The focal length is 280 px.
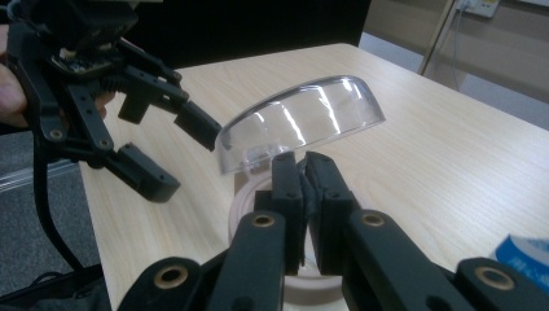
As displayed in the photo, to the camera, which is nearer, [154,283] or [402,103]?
[154,283]

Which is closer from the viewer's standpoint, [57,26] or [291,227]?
[291,227]

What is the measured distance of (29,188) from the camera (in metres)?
1.015

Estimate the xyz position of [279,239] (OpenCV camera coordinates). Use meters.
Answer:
(0.001, 0.019, 0.063)

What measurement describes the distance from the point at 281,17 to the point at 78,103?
93.6 cm

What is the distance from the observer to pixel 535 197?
315mm

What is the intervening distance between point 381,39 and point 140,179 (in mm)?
2079

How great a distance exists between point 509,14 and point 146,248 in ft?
6.075

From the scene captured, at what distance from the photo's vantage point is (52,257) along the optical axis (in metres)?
0.837

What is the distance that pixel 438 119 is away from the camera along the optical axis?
0.437m

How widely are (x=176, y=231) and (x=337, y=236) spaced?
0.651ft

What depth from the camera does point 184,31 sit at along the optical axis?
800 millimetres

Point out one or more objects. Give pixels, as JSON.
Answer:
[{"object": "lid", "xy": [304, 119]}]

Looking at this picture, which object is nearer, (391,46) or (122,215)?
(122,215)

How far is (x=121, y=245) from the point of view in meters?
0.227

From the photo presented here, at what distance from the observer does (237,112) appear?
1.335 ft

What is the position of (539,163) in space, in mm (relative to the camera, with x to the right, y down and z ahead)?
(349, 11, 368)

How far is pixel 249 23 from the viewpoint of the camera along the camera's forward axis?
2.991ft
